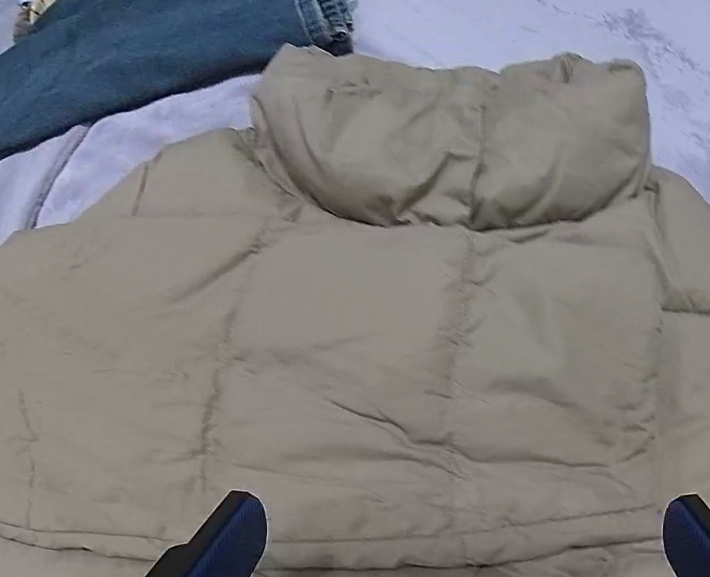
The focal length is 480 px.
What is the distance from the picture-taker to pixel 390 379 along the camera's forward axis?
192 mm

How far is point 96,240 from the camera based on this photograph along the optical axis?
24.8cm

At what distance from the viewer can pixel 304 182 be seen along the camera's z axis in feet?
0.840

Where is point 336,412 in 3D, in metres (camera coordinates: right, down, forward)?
(-0.008, 0.049, 0.188)

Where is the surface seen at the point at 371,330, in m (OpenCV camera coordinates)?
(0.007, 0.018, 0.201)

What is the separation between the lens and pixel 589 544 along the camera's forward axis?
0.159 m

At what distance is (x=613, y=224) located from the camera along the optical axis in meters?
0.227

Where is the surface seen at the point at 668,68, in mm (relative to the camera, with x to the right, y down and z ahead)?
(342, -277, 428)

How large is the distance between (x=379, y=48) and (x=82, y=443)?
0.389 metres

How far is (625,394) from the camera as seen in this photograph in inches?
7.38

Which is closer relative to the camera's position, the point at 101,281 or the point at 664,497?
the point at 664,497

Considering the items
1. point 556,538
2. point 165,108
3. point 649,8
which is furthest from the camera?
point 649,8

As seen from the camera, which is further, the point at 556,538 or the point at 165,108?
the point at 165,108

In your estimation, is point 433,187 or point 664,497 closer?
point 664,497

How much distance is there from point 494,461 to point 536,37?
0.452 metres

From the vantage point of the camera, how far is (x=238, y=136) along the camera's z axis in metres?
0.279

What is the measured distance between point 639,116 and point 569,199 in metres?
0.073

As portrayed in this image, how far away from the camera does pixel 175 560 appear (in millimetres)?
78

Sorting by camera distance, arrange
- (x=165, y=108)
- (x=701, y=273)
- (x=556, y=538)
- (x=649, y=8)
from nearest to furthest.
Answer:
(x=556, y=538) < (x=701, y=273) < (x=165, y=108) < (x=649, y=8)

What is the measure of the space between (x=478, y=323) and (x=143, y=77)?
0.379 metres

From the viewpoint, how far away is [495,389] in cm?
19.0

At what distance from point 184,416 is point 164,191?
0.136 metres

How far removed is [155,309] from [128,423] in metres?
0.055
